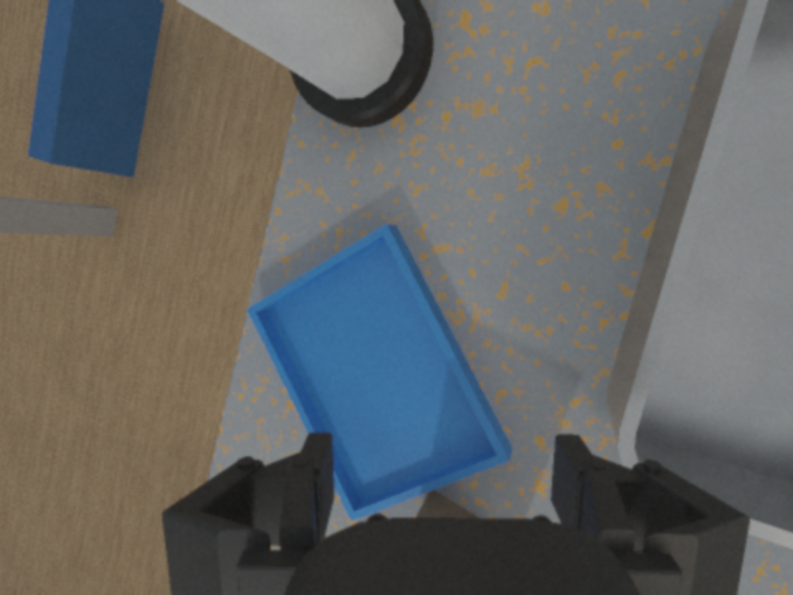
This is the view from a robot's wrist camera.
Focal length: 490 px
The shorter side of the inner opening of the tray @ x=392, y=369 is 4.1 inches.
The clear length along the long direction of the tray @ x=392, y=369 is 5.8 inches.
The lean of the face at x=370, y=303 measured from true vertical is 90°.
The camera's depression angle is 70°.
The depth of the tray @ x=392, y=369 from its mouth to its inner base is 0.5 inches.
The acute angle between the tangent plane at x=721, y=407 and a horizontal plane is 0°.
